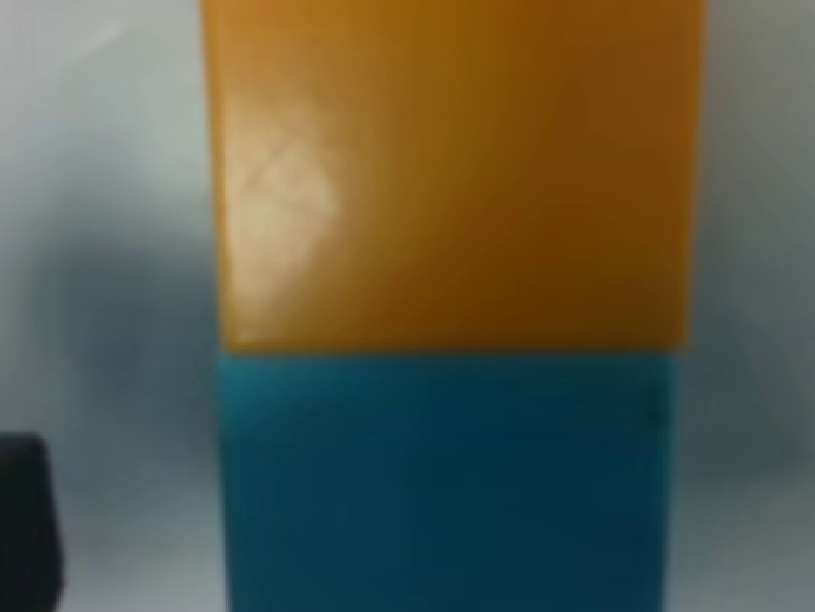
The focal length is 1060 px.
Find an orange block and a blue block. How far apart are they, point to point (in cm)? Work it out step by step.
Orange block: pixel (453, 100), depth: about 9.5 cm
Blue block: pixel (444, 485), depth: about 10.3 cm
Offset across the image: about 3.7 cm
Depth offset = 10.3 - 9.5 = 0.8 cm
Total distance = sqrt(offset across the image^2 + depth offset^2) = sqrt(3.7^2 + 0.8^2) = 3.8 cm
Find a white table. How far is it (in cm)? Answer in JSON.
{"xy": [28, 47], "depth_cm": 13.0}
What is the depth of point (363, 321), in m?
0.10
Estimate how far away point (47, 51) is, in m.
0.13
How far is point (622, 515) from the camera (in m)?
0.10
